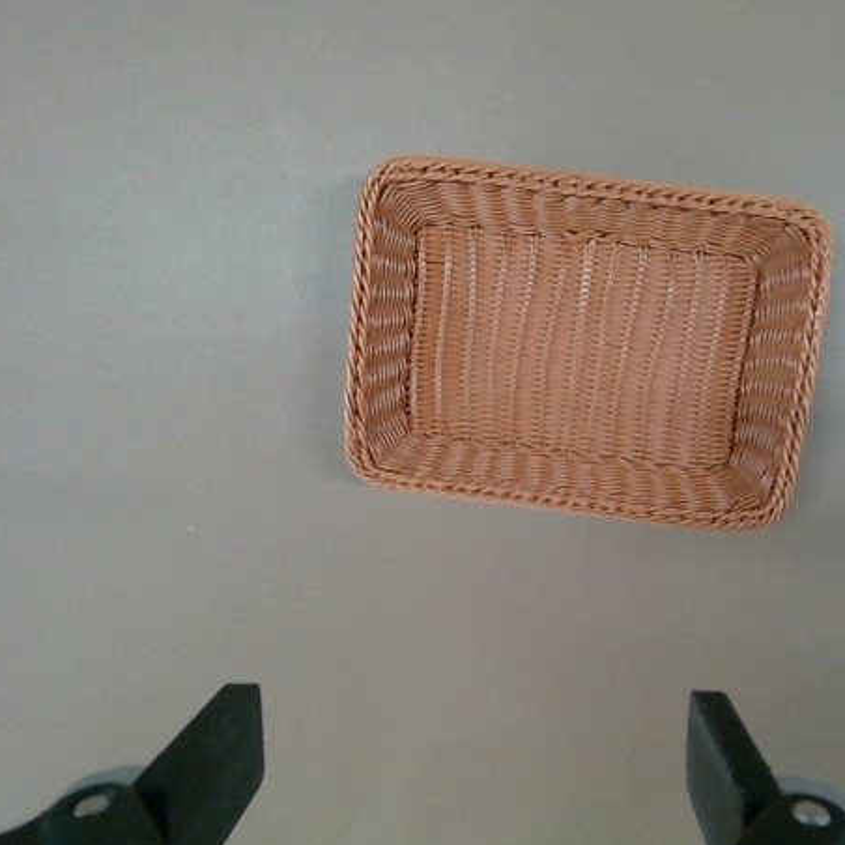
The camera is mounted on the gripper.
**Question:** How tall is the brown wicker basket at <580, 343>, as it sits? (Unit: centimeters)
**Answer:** 6.3 centimeters

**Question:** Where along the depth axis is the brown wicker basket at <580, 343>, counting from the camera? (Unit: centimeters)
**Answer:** 59.4 centimeters

